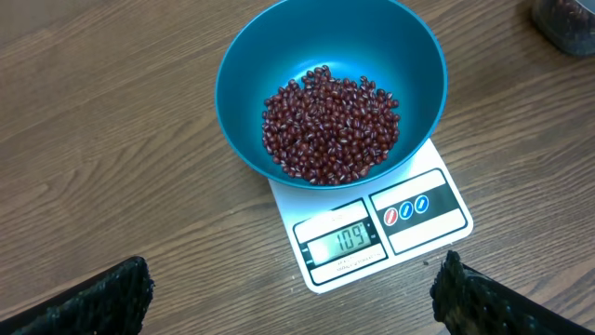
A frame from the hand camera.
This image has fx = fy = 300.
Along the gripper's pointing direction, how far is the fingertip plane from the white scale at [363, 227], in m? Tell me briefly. About 0.14m.
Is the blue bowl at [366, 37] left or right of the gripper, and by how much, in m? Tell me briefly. It comes to 0.06m right.
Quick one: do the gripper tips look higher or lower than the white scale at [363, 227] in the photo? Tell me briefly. The gripper tips are lower in the photo.
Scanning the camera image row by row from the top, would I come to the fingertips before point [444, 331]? Yes.
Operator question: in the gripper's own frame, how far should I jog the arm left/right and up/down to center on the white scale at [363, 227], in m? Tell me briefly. It's 0.06m right and 0.09m down.
